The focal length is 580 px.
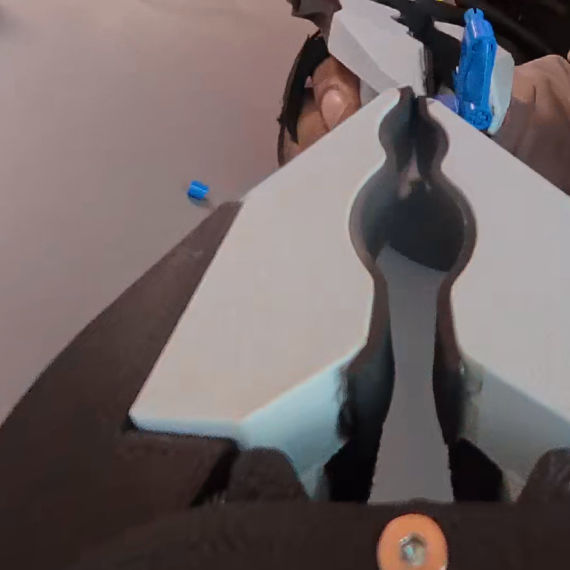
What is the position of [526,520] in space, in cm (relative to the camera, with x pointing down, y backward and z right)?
(2.0, -5.5, 2.2)

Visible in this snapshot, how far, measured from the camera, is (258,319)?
82 mm

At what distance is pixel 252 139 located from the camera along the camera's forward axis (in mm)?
353

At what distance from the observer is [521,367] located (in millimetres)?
70

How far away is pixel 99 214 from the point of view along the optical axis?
0.262 m

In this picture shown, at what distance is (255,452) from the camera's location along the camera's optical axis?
0.224 feet

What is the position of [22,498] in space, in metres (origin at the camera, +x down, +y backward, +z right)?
(0.019, -0.071, -0.024)

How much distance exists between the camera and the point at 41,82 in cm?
31.0

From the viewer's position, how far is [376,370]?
7.7 centimetres

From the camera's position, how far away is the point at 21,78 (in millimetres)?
305

